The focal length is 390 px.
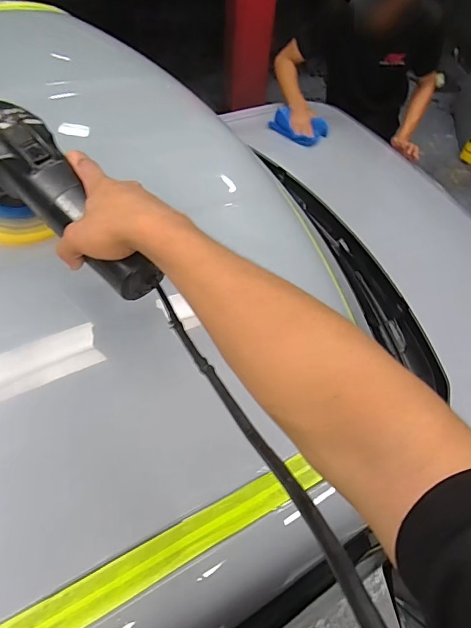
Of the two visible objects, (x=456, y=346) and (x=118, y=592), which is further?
(x=456, y=346)

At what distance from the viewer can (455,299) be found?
49.77 inches

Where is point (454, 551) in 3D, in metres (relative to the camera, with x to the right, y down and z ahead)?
(0.089, 0.096, 0.158)

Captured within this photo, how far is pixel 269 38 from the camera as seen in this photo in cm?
236.6

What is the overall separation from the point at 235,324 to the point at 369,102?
1.704 m

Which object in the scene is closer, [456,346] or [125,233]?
[125,233]

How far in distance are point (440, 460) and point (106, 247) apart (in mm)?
280

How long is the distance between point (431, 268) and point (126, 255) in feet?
4.028

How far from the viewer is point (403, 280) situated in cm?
137.5

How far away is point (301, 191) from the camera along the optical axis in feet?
4.223

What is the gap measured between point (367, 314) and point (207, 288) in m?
0.748

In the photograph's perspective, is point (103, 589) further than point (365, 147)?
No

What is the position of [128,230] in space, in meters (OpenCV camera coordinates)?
(-0.084, -0.066, 0.306)

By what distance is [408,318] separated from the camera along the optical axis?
1075mm

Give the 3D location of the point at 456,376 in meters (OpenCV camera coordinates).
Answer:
(0.735, 0.209, 1.292)

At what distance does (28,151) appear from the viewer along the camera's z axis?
1.235ft

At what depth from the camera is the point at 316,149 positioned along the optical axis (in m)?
1.398

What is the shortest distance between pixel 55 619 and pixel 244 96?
2870 mm

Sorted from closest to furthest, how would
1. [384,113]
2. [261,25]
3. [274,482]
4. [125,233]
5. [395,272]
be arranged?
[125,233] → [274,482] → [395,272] → [384,113] → [261,25]

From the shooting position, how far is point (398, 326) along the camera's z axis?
105.9 centimetres

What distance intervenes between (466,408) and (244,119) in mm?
1272

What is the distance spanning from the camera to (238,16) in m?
2.296

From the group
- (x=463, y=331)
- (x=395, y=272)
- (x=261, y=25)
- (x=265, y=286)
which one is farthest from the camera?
(x=261, y=25)
